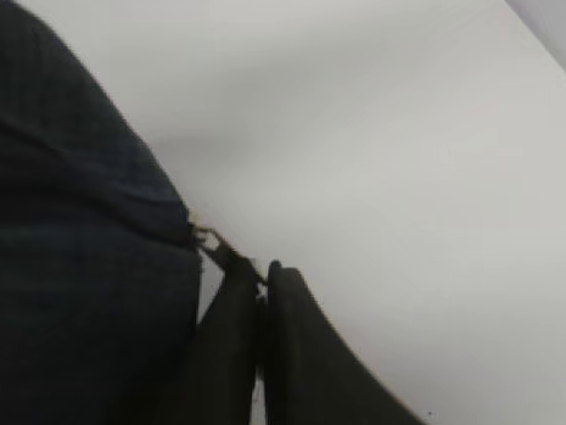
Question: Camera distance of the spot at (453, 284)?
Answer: Depth: 260 mm.

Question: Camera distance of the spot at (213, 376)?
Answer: Depth: 81 mm.

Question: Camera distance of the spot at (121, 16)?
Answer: Depth: 295 mm.

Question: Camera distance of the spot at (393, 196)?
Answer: Depth: 274 mm.

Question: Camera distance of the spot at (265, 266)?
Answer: Depth: 250 mm.

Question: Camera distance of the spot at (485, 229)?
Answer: Depth: 274 mm.

